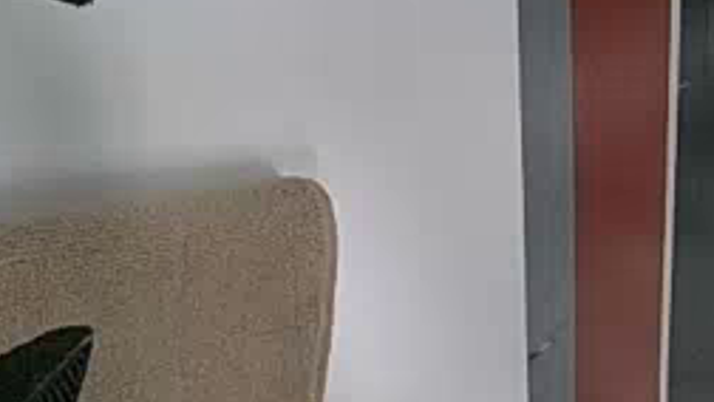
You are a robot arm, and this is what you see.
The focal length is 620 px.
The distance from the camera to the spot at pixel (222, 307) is 0.3m.
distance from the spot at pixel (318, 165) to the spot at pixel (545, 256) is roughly 1.9m
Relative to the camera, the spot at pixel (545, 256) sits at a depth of 2.2m.
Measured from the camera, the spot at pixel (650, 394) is 3.1m away.
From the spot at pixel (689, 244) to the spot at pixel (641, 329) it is 0.6m.
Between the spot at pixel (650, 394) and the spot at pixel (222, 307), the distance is 3.3m.
